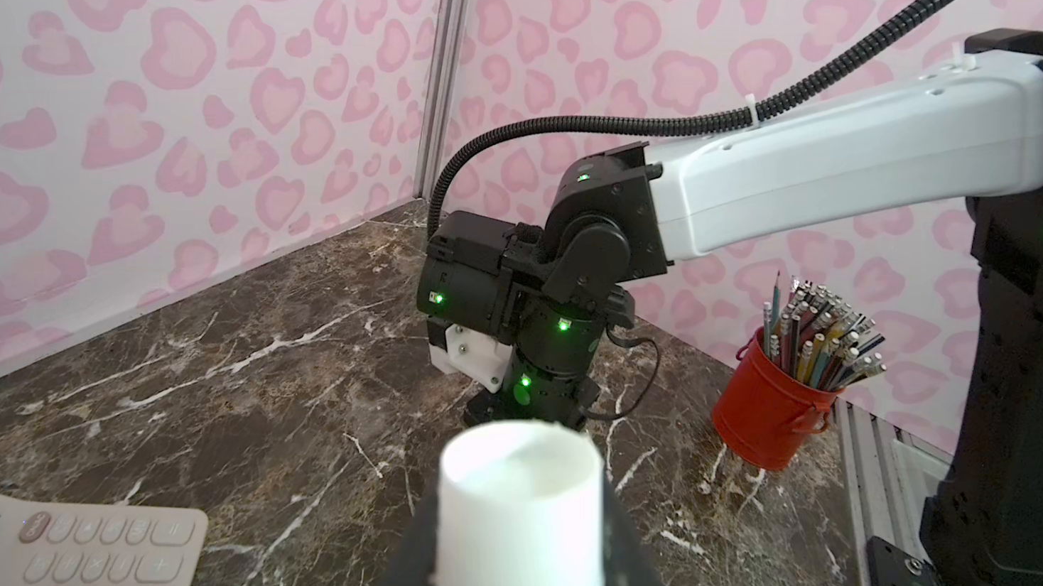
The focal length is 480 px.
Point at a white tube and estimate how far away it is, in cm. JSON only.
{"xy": [517, 538], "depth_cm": 5.8}
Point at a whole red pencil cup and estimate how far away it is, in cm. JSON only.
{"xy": [769, 411], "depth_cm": 50.0}
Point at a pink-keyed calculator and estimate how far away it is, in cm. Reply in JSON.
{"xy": [11, 574], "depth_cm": 28.2}
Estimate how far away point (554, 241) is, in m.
0.270
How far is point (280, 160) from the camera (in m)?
0.619
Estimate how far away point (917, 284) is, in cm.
59.3
